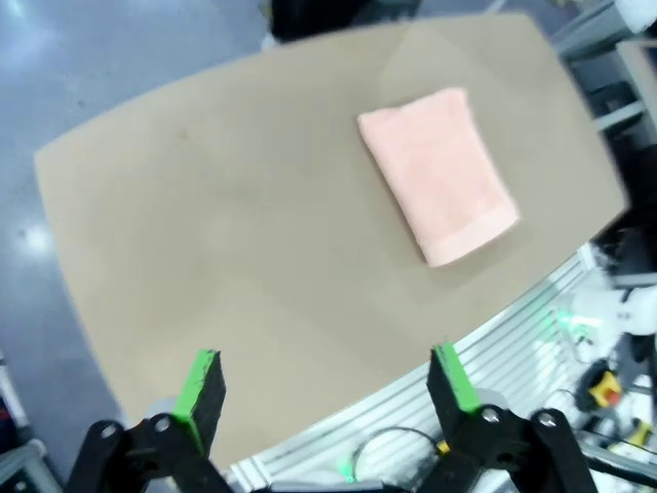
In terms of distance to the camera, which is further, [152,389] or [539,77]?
[539,77]

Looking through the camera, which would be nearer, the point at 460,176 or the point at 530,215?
the point at 460,176

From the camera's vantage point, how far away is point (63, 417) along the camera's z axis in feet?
3.92

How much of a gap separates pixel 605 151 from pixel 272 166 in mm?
854

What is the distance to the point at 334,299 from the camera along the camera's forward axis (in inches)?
21.99

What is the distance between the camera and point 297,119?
57.8cm

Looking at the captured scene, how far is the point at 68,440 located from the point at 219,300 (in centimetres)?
139.1

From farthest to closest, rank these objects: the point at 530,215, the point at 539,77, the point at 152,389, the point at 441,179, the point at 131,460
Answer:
1. the point at 539,77
2. the point at 530,215
3. the point at 441,179
4. the point at 152,389
5. the point at 131,460

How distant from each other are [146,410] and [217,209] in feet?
1.06

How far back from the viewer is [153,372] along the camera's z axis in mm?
484

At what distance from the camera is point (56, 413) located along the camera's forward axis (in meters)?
1.19

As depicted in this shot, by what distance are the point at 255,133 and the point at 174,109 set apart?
0.14m

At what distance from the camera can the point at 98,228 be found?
0.49 metres

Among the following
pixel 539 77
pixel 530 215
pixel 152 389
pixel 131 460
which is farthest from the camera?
pixel 539 77

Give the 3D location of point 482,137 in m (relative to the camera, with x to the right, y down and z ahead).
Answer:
(0.304, -0.226, 0.661)

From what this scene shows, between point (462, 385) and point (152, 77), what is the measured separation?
1.73 metres

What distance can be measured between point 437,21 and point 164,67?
125.8cm

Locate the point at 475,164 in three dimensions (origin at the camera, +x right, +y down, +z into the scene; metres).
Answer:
(0.252, -0.149, 0.586)

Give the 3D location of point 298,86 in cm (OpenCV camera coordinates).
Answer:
(-4.9, -28.1, 58.6)

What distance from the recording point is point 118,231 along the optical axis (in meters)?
0.50

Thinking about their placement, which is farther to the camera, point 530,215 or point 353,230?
point 530,215

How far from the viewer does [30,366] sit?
3.862 ft

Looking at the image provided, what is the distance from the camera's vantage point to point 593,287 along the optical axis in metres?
0.85
